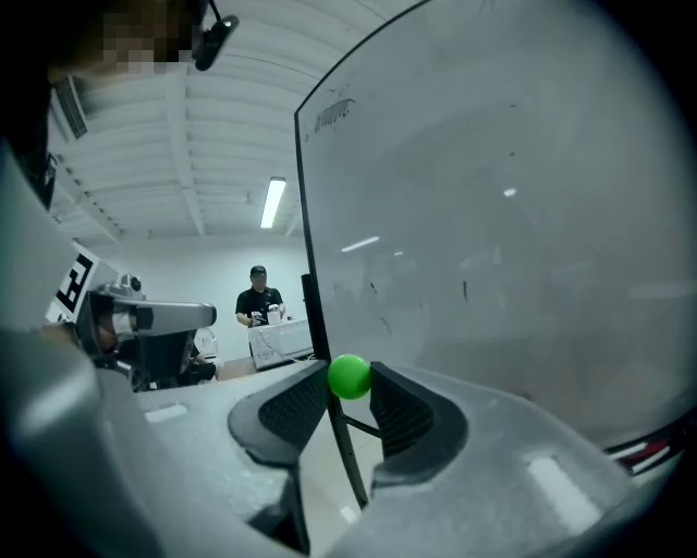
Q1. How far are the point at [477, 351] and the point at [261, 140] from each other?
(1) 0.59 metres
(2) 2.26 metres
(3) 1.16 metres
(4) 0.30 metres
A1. (2)

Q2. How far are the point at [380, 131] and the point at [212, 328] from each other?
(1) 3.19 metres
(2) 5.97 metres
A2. (1)

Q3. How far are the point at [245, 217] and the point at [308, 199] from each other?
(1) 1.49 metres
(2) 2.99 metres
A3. (2)

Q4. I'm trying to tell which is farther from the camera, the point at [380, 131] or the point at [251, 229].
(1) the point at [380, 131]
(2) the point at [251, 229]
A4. (2)

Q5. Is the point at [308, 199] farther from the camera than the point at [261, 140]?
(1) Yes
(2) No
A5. (2)

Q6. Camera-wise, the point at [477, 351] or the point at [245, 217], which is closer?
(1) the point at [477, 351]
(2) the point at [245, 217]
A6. (1)

